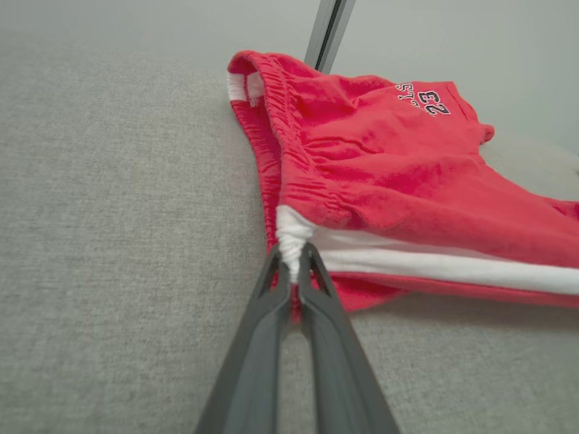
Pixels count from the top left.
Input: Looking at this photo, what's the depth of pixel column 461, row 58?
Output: 27.4 in
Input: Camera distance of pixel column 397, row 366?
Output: 4.8 in
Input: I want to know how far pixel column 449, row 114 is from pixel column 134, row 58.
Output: 12.6 in
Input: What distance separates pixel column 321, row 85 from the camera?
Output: 8.7 in
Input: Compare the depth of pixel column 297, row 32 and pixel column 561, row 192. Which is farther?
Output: pixel column 297, row 32
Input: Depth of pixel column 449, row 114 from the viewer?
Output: 12.5 in
